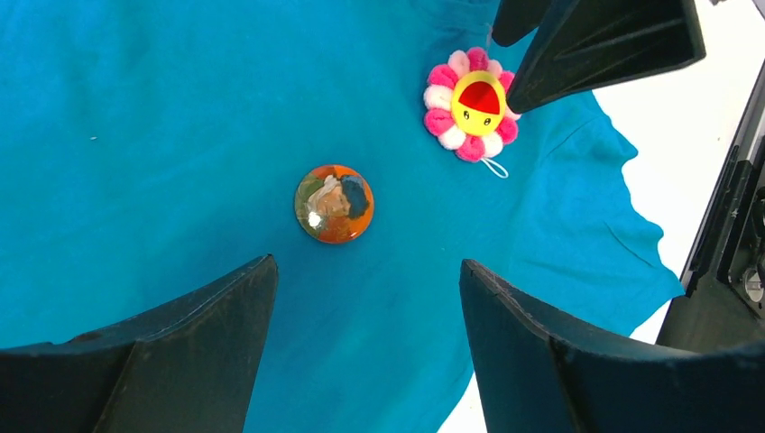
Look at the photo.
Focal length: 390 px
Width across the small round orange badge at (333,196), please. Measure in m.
Roughly 0.044 meters.
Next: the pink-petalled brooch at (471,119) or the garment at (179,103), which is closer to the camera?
The garment.
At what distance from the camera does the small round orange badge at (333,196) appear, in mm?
Roughly 213 millimeters.
